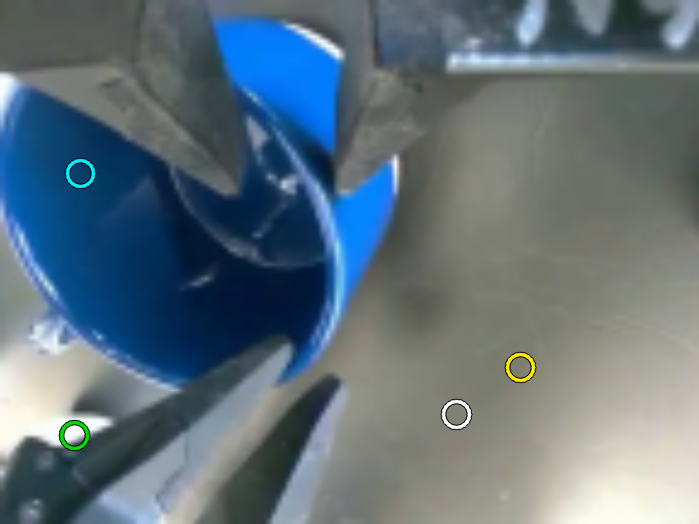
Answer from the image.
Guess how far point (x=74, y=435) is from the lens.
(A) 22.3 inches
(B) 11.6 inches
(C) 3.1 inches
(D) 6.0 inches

(B) 11.6 inches

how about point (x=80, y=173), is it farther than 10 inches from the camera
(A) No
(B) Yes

(A) No

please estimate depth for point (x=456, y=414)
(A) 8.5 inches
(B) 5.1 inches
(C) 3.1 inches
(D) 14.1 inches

(A) 8.5 inches

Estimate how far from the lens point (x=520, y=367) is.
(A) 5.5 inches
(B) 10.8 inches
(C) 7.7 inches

(C) 7.7 inches

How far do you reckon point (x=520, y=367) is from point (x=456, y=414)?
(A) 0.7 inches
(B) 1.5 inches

(B) 1.5 inches

